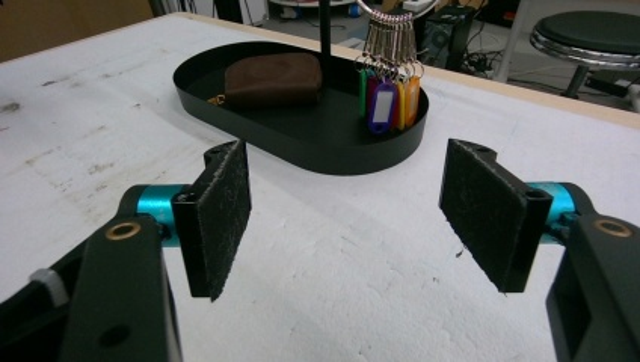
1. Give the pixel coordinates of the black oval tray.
(x=338, y=162)
